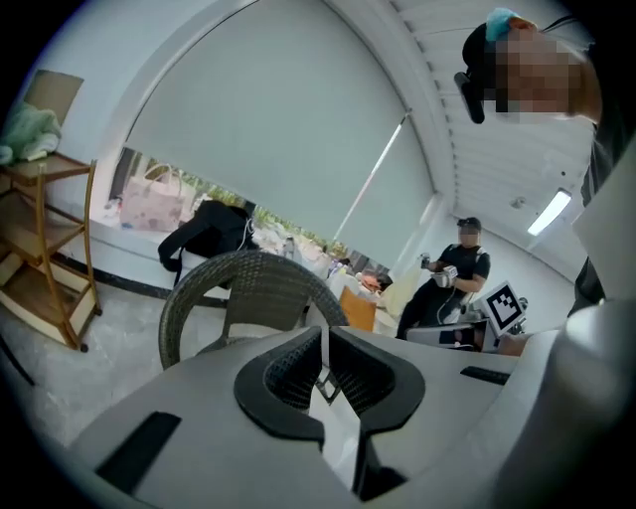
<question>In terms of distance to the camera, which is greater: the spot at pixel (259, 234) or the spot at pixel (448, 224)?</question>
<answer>It's the spot at pixel (448, 224).</answer>
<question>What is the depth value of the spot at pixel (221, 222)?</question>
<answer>Depth: 1.9 feet.</answer>
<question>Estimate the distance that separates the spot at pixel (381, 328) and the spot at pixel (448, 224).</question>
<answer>9.1 feet</answer>
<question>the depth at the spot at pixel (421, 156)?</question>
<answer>I'd estimate 5.4 feet.</answer>
